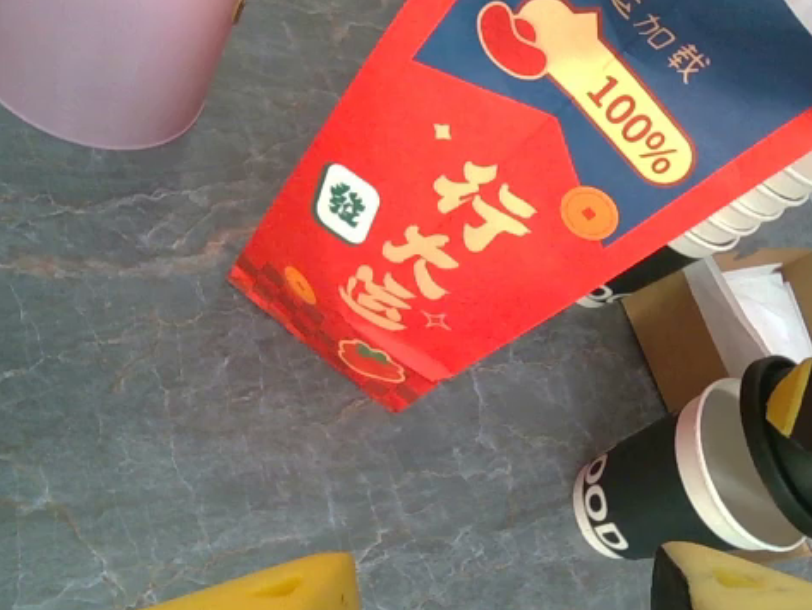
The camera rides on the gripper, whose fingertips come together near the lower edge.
In the plane perpendicular to the gripper's axis, the tool must move to align with the bag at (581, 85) by 0.021 m to the right and 0.051 m up.
The cup at (680, 480) is located 0.249 m from the end effector's fingertips.
